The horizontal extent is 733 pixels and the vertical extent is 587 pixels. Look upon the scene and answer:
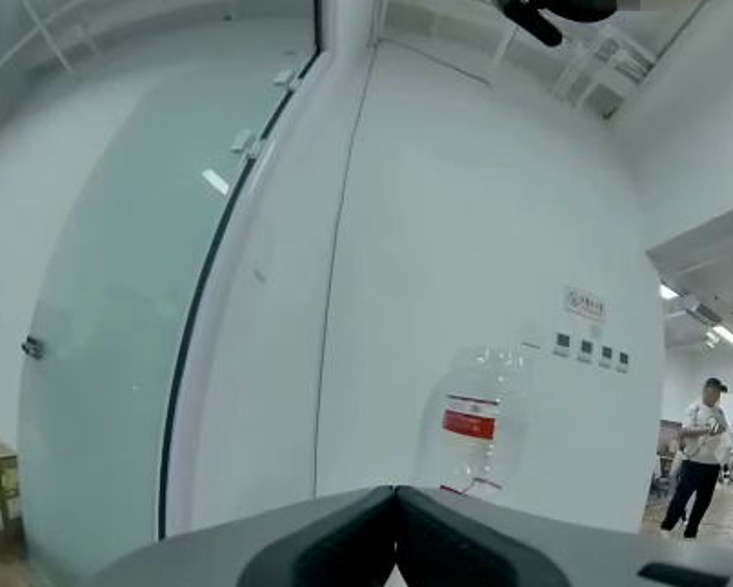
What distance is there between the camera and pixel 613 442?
0.80m

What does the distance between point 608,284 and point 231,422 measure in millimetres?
1672

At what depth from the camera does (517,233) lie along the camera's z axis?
108.0cm

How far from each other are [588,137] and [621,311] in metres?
1.25

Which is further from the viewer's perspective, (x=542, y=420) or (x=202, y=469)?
(x=542, y=420)

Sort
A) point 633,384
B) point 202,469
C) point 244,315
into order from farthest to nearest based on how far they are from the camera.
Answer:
point 633,384 → point 244,315 → point 202,469

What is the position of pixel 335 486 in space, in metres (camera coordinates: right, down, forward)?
(-0.108, 0.589, 0.712)

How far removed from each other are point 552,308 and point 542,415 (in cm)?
43.7

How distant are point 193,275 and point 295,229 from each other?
431 mm

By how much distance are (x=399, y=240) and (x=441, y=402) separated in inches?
23.36

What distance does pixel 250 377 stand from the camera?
32.10 inches

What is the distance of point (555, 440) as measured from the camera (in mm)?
794

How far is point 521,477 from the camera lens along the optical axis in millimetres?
743

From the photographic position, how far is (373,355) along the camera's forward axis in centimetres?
86.4

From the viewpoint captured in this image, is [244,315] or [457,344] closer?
[244,315]

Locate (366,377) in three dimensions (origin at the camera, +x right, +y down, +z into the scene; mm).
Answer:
(-2, 263, 838)

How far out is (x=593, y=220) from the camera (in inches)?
46.42

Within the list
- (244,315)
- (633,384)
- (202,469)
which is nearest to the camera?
(202,469)

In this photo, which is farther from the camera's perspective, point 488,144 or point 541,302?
point 488,144

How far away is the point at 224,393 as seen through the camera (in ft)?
2.31

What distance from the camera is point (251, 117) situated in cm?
81.5

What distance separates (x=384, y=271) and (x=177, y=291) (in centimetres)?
63.1

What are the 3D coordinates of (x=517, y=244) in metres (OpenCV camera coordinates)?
(0.617, -0.225, 1.061)
